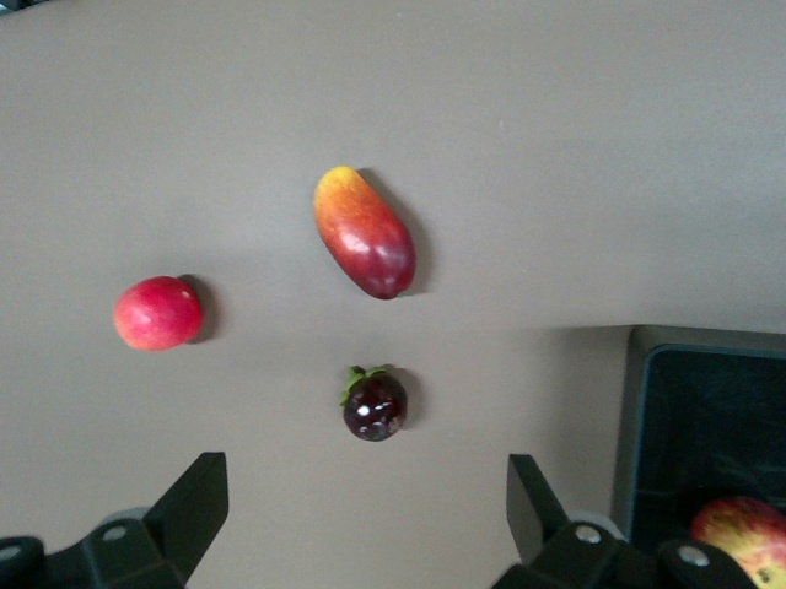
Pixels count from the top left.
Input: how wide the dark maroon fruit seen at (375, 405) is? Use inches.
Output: Approximately 2.3 in.
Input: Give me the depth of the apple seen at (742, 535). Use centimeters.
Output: Estimated at 33.5 cm.
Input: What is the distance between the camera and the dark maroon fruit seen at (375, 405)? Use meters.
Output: Looks like 0.411 m.
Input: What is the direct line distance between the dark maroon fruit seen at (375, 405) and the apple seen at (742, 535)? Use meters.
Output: 0.285 m or so.
